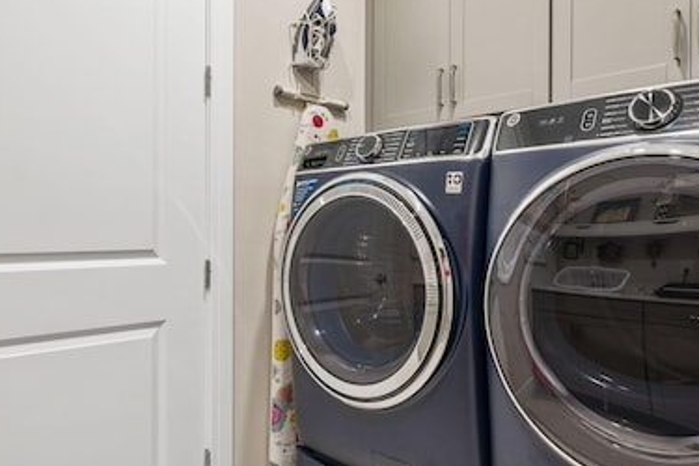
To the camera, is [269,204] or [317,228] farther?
[269,204]

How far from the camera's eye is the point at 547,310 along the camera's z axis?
3.52ft

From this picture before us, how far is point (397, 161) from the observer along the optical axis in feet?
4.54

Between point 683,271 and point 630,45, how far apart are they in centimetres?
79

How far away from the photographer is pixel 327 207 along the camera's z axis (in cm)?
149

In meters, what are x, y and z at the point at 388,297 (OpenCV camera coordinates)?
(0.10, 0.17, 1.36)

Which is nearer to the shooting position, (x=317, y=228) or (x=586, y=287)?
(x=586, y=287)

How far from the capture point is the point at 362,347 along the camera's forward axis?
1435mm

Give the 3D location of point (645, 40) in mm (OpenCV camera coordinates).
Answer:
(766, -495, 1441)

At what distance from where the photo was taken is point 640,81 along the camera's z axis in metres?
1.44

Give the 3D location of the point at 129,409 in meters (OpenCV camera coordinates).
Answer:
(-0.63, 0.50, 1.49)

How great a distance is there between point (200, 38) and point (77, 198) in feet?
2.07

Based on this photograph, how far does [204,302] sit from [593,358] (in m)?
1.12

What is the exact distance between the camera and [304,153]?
5.66 ft

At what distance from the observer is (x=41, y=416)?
4.35ft

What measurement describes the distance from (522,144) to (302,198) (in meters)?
0.66

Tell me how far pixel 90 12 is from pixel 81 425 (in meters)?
1.10

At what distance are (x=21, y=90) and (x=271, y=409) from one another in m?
1.17

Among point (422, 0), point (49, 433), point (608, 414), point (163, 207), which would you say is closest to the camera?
point (608, 414)

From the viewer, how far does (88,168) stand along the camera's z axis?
4.70 feet

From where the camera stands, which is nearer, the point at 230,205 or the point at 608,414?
the point at 608,414

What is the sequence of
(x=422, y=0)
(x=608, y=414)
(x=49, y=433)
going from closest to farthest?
(x=608, y=414), (x=49, y=433), (x=422, y=0)

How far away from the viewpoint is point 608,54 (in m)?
1.50
